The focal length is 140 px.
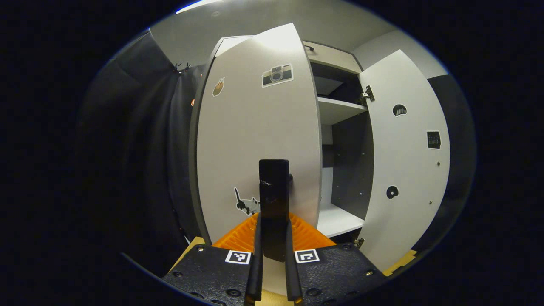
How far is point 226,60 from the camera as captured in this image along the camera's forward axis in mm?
231

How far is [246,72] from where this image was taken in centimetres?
18.6

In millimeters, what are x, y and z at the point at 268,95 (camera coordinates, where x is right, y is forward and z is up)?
(-4, 161, 88)

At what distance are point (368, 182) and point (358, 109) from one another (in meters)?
0.285

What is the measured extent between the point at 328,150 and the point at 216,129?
0.570 metres

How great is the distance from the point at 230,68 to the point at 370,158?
19.28 inches

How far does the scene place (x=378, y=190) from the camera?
0.315 metres

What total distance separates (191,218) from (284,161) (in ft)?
3.044

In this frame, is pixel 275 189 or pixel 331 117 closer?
pixel 275 189

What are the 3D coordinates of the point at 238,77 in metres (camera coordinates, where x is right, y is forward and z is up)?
(-0.059, 0.196, 0.152)

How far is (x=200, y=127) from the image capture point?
26.3 centimetres

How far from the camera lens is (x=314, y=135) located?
0.437 feet

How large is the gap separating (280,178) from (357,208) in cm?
50.0

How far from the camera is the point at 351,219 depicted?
16.20 inches

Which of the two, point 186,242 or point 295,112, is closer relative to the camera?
point 295,112

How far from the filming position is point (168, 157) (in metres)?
0.675

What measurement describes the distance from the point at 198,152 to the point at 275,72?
0.755 ft

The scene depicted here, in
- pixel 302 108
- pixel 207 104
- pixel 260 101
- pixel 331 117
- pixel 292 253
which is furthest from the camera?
pixel 331 117

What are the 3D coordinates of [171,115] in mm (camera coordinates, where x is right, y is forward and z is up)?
(-660, 680, 297)

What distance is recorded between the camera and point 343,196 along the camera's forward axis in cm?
53.2

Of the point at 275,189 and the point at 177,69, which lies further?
the point at 177,69

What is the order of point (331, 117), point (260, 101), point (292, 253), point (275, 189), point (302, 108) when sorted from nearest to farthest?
point (292, 253), point (275, 189), point (302, 108), point (260, 101), point (331, 117)

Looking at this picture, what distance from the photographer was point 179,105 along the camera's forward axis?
691 mm
